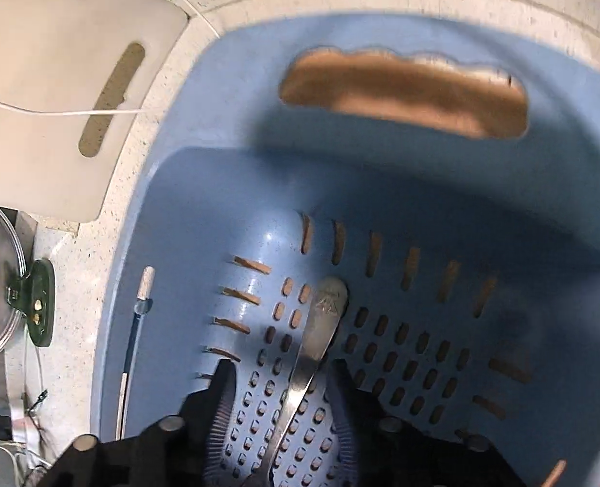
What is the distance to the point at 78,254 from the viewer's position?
27.6 cm

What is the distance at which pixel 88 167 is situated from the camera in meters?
0.240

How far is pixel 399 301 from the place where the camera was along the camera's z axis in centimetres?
12.6

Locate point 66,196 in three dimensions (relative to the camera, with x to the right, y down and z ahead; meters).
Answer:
(-0.226, -0.057, 0.226)

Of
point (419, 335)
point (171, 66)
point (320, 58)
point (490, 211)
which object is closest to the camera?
point (490, 211)

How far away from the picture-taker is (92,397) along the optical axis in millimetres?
104

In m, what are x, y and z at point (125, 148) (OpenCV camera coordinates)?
(-0.177, -0.106, 0.263)

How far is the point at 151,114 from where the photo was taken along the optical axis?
254 millimetres

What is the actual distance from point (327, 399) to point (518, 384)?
0.093 m

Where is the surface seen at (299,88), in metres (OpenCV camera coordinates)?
(0.000, -0.049, 0.084)

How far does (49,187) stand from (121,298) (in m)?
0.211

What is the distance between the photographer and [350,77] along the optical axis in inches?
3.05

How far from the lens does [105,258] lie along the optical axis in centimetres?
24.4

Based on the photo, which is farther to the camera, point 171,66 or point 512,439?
point 171,66

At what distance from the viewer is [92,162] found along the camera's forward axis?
0.791ft

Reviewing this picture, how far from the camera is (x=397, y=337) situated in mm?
125

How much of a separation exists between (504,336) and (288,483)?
0.138m

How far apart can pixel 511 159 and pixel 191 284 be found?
0.135m

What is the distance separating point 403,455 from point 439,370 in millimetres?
65

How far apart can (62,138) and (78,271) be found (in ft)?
0.497

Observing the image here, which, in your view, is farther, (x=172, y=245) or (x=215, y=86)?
(x=172, y=245)

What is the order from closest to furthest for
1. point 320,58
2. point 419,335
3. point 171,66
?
point 320,58 → point 419,335 → point 171,66

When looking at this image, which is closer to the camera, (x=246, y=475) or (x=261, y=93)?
(x=261, y=93)
